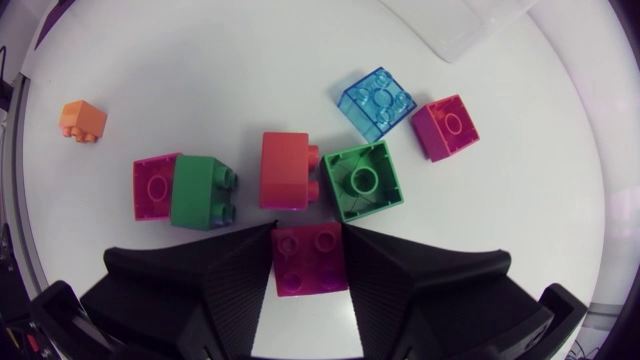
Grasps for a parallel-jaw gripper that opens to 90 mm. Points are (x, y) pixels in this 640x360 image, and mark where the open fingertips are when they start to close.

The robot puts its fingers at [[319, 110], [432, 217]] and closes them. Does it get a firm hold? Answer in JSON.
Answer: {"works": false, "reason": "slips"}

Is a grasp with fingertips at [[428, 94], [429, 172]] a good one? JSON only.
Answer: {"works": true}

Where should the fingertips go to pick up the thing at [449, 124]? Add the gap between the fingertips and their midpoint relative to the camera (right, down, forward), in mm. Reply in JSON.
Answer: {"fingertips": [[357, 73], [459, 168]], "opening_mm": 90, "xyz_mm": [62, -29, 127]}

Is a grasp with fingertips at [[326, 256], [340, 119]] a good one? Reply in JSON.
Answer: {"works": true}

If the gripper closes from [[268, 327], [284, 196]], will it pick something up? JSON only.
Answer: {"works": false, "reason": "finger_hits_object"}

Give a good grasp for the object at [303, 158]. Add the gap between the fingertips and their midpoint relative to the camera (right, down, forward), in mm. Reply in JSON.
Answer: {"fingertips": [[329, 133], [330, 242]], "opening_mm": 56, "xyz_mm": [10, 9, 114]}

